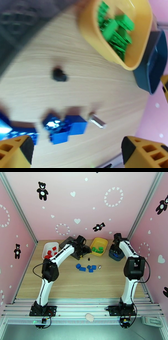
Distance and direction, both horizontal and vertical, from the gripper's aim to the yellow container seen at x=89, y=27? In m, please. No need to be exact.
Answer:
Right by 0.02 meters, up by 0.09 meters.
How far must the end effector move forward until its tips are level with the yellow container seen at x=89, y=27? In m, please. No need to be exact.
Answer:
0.13 meters.
